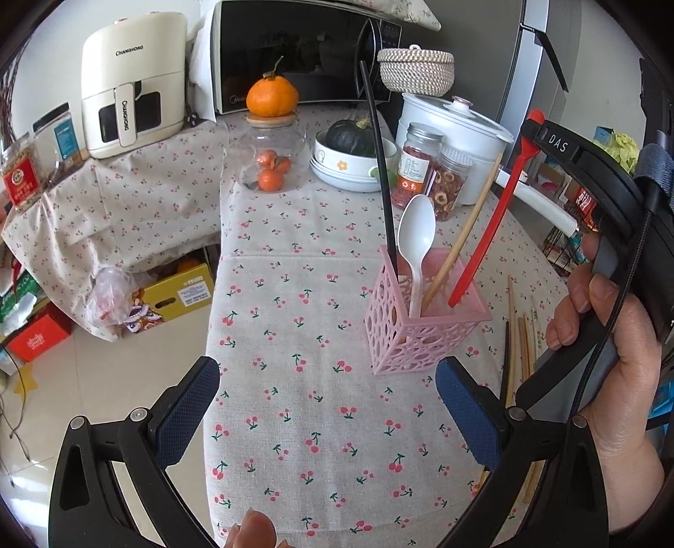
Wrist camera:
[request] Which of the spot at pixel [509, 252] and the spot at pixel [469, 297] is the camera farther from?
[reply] spot at pixel [509, 252]
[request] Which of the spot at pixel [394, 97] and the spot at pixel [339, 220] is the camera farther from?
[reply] spot at pixel [394, 97]
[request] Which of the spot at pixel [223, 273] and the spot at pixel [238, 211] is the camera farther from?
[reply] spot at pixel [238, 211]
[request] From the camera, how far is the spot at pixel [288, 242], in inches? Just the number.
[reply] 13.2
